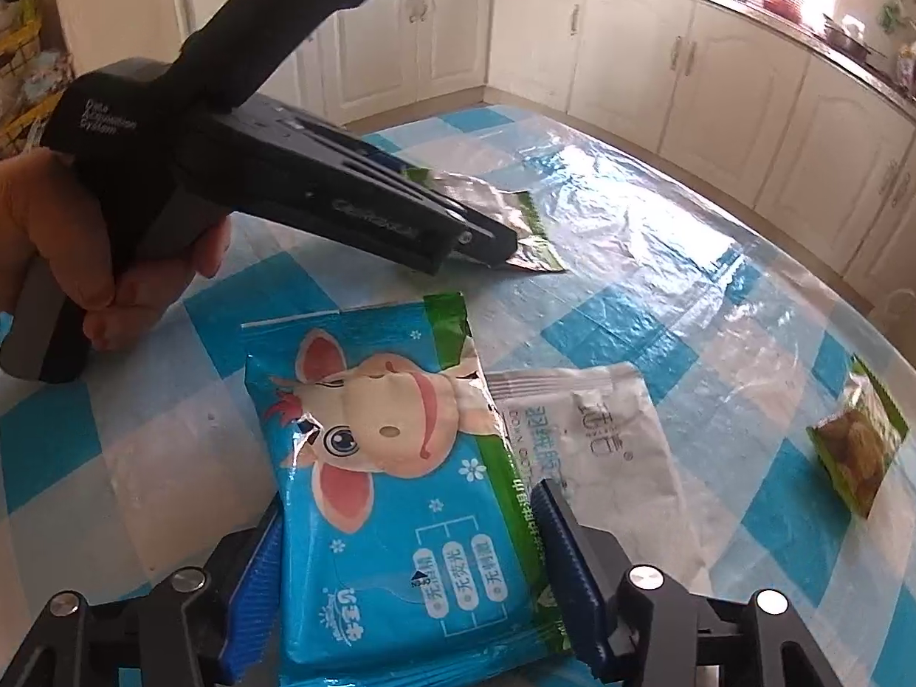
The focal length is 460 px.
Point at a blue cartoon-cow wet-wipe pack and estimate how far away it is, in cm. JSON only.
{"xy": [390, 477], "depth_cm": 11.0}
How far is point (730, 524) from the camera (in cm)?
12.9
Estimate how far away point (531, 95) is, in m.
1.589
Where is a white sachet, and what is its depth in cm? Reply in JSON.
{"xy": [612, 446], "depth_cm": 13.4}
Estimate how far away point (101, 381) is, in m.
0.157
